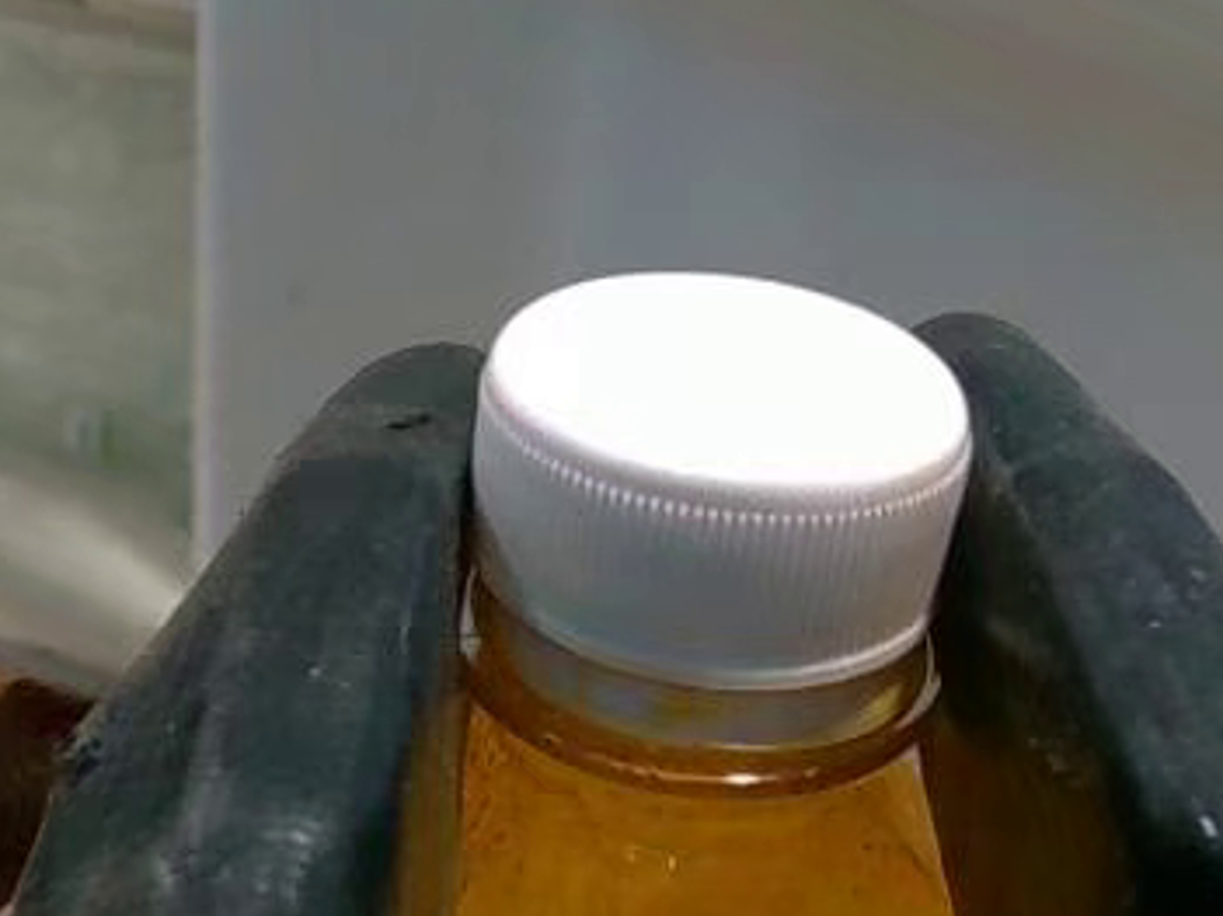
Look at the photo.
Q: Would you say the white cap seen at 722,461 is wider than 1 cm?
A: yes
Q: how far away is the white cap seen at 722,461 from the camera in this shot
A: approximately 7 cm
